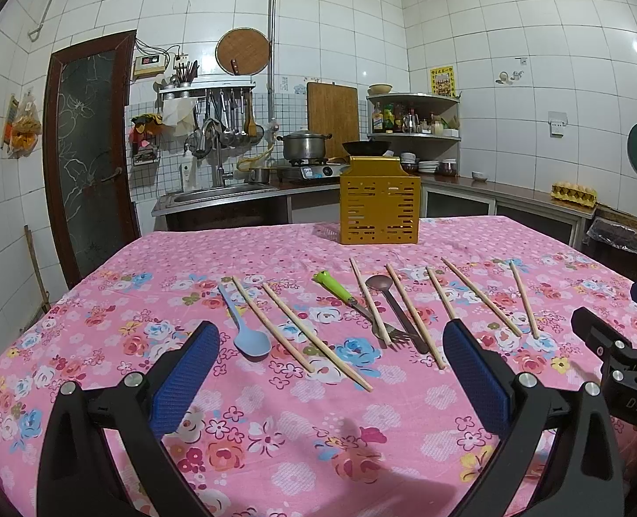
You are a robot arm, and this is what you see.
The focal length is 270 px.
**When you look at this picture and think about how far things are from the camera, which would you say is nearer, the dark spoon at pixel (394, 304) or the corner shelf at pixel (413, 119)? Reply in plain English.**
Depth-wise, of the dark spoon at pixel (394, 304) and the corner shelf at pixel (413, 119), the nearer is the dark spoon.

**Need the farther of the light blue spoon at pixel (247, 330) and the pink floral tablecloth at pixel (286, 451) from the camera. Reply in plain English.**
Of the light blue spoon at pixel (247, 330) and the pink floral tablecloth at pixel (286, 451), the one sitting further away is the light blue spoon.

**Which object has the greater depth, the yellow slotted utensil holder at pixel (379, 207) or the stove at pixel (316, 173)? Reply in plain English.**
Of the yellow slotted utensil holder at pixel (379, 207) and the stove at pixel (316, 173), the one sitting further away is the stove.

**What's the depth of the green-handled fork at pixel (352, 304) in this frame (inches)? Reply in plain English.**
From where the picture was taken, the green-handled fork at pixel (352, 304) is about 12.2 in away.

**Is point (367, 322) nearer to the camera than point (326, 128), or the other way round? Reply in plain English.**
Depth-wise, of point (326, 128) and point (367, 322), the nearer is point (367, 322).

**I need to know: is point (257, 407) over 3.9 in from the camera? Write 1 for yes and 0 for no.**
1

